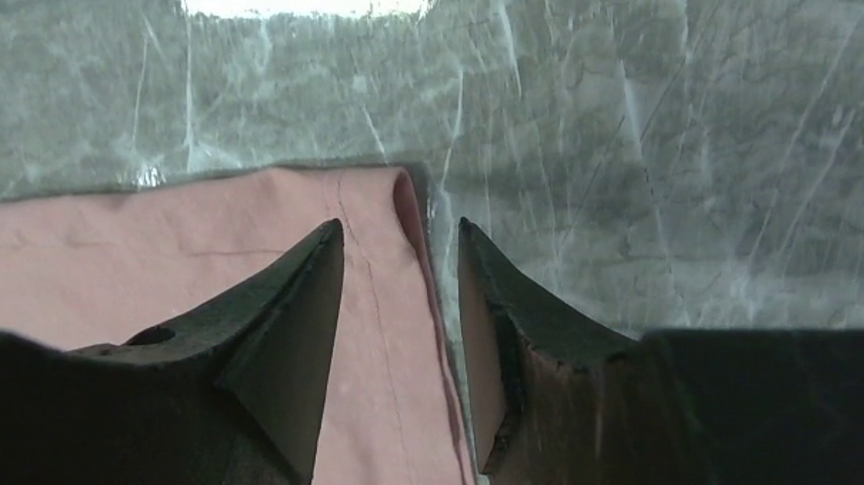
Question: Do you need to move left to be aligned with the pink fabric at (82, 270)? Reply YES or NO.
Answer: YES

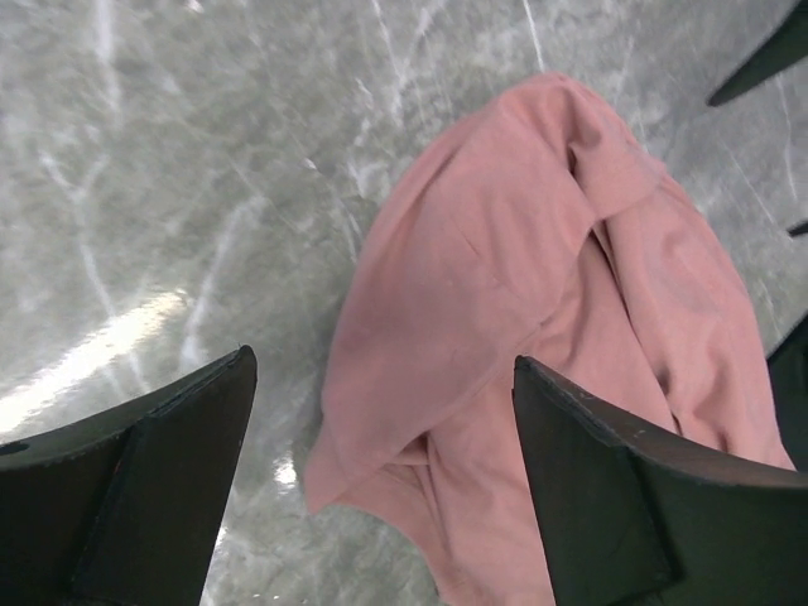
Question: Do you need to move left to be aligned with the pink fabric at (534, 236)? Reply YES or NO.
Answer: NO

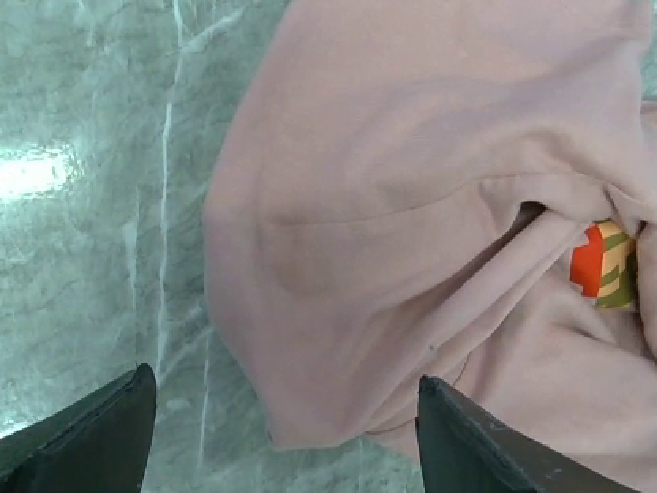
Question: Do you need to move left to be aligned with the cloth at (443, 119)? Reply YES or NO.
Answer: NO

